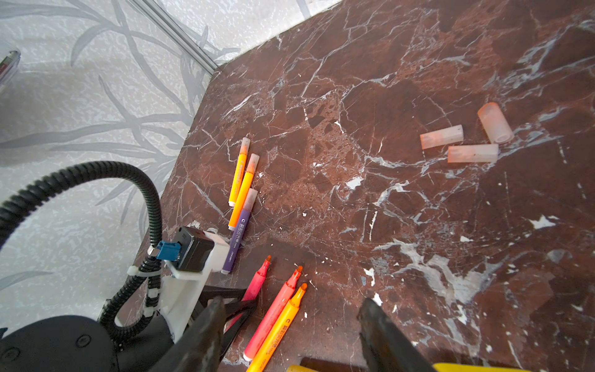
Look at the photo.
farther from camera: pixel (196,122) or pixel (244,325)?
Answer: pixel (196,122)
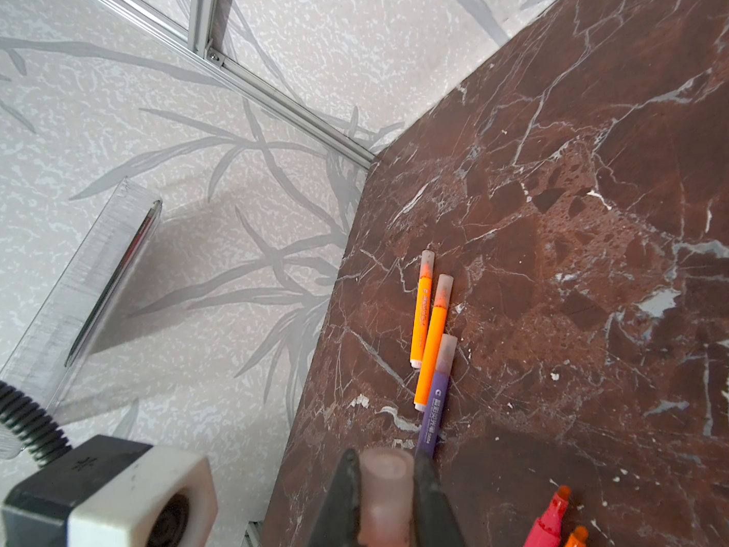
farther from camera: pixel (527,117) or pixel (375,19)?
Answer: pixel (375,19)
